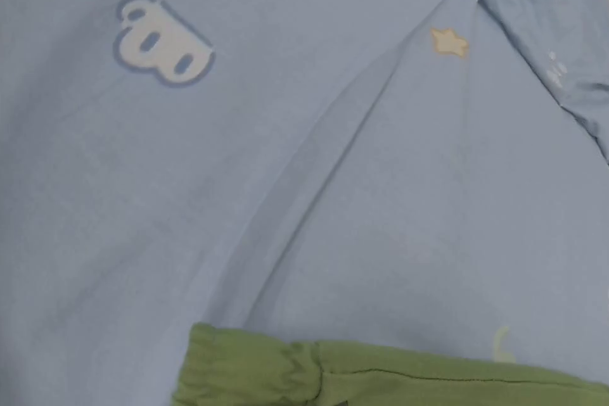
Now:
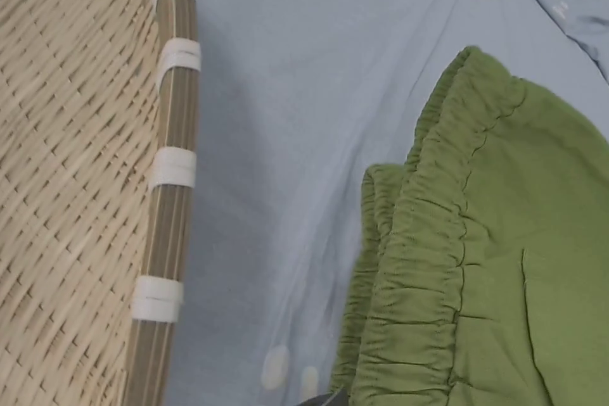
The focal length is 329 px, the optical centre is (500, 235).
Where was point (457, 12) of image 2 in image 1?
[387, 107]
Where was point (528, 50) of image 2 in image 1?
[500, 147]
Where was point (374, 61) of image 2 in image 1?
[197, 262]
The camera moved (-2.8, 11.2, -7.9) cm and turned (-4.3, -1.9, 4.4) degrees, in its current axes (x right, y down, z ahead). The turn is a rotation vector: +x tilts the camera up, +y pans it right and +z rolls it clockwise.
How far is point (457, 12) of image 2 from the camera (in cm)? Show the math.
Same point in image 1: (387, 107)
Lens distortion: too large to triangulate
Depth ≈ 25.1 cm
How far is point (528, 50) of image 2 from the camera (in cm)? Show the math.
Same point in image 1: (500, 147)
Lens distortion: too large to triangulate
Depth ≈ 32.8 cm
